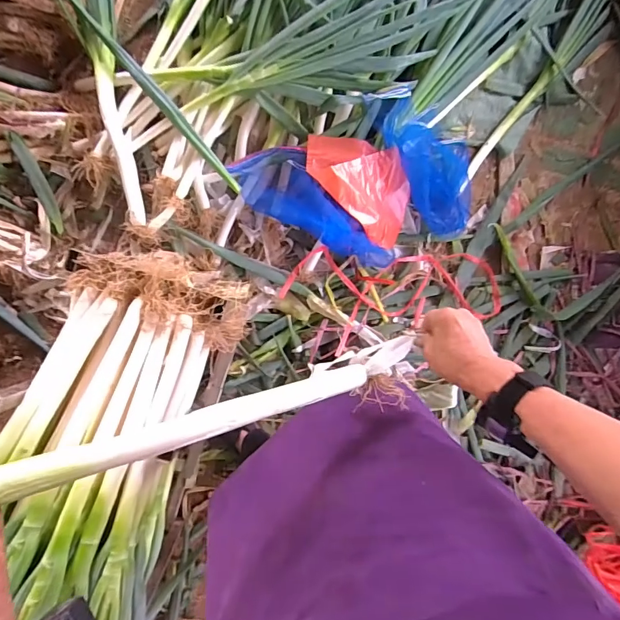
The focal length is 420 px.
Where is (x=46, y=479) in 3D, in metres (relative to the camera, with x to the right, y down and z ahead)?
(-0.190, 0.122, 0.305)

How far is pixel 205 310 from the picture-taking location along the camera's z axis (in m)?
0.755

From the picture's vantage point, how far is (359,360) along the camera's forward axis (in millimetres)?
528

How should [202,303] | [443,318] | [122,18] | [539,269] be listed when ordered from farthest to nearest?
[539,269], [122,18], [202,303], [443,318]

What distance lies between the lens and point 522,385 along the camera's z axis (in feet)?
1.286

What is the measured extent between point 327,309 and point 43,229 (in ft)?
2.380

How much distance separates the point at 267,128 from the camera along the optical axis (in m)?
1.047

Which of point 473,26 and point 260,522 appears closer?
point 260,522

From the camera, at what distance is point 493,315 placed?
1.117 m

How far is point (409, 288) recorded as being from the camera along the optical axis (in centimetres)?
110.9

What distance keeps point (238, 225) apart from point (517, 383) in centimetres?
81.6

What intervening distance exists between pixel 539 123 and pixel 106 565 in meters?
1.404

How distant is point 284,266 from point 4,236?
68.1 cm

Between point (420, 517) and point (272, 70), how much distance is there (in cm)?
90.8

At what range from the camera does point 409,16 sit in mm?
996

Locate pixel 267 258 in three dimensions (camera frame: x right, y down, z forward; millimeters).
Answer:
(-107, -132, 1082)

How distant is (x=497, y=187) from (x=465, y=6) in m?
0.433

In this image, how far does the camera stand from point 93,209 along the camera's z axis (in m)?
1.056

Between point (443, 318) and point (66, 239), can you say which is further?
point (66, 239)

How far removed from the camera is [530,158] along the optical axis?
3.806ft

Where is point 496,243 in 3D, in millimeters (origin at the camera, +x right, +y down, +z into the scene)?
(499, -177, 1134)

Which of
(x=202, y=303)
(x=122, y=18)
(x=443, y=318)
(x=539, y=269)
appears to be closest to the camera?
(x=443, y=318)

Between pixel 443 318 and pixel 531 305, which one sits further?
pixel 531 305
